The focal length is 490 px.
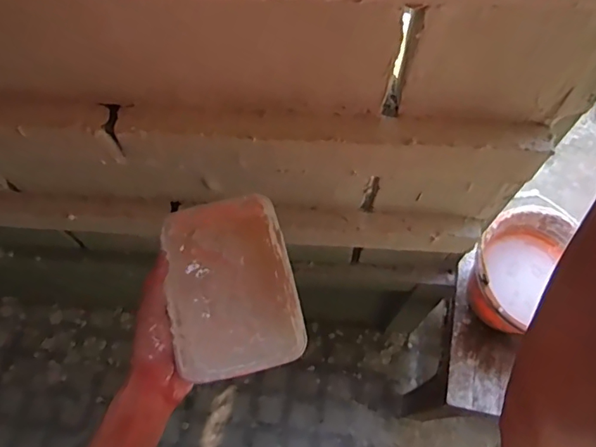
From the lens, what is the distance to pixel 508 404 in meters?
0.356

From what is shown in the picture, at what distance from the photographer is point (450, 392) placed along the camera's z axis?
1.075 meters

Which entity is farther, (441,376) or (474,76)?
(441,376)

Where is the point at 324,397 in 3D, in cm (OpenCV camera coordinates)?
(8.2, 53.7, 151.2)

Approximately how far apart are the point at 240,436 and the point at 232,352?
1123 millimetres

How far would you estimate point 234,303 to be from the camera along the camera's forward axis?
1.543 feet

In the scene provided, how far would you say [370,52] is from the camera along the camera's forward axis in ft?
1.633

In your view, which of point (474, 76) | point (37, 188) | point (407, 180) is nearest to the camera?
point (474, 76)

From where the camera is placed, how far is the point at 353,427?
1475 millimetres

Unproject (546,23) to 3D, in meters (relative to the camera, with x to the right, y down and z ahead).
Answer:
(0.223, -0.179, 0.440)

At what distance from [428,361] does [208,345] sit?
122.1 cm

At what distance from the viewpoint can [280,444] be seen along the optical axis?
4.708 feet

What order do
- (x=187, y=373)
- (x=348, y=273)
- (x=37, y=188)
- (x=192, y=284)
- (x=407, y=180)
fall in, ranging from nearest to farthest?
(x=187, y=373) < (x=192, y=284) < (x=407, y=180) < (x=37, y=188) < (x=348, y=273)

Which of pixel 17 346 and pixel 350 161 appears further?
pixel 17 346

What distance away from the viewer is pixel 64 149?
0.622 metres

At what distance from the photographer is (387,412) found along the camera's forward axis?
1464 mm

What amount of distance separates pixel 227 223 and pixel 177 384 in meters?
0.163

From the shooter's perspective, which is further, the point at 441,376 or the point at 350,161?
the point at 441,376

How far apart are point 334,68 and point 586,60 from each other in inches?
9.70

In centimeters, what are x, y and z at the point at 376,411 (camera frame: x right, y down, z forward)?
(23.6, 56.6, 147.6)

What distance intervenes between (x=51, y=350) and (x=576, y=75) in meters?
1.557

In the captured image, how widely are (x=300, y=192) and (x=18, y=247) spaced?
2.297 ft

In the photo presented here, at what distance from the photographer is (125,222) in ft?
2.940
